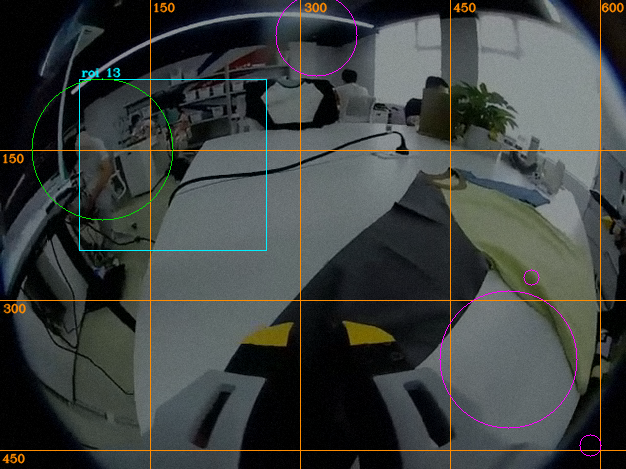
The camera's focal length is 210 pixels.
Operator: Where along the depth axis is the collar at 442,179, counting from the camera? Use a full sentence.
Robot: In this image, the depth of the collar at 442,179 is roughly 34.1 centimetres.
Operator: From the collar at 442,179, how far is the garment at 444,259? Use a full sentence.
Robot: The collar at 442,179 and the garment at 444,259 are 23.7 centimetres apart.
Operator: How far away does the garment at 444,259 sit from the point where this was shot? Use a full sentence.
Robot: The image puts the garment at 444,259 at a depth of 17.9 centimetres.
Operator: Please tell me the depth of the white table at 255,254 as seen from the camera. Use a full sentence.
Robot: From the look of it, the white table at 255,254 is 19.1 centimetres from the camera.
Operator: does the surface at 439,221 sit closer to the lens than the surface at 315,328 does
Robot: no
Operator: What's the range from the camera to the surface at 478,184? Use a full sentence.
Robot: The distance between the lens and the surface at 478,184 is 35.4 centimetres.
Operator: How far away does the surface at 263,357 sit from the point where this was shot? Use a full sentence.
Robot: Seen from the camera, the surface at 263,357 lies at a depth of 7.1 centimetres.
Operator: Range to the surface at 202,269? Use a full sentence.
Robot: Measured from the camera, the surface at 202,269 is 17.3 centimetres away.
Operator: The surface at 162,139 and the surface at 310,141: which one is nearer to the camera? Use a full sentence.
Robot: Of the surface at 162,139 and the surface at 310,141, the shallower in depth is the surface at 310,141.
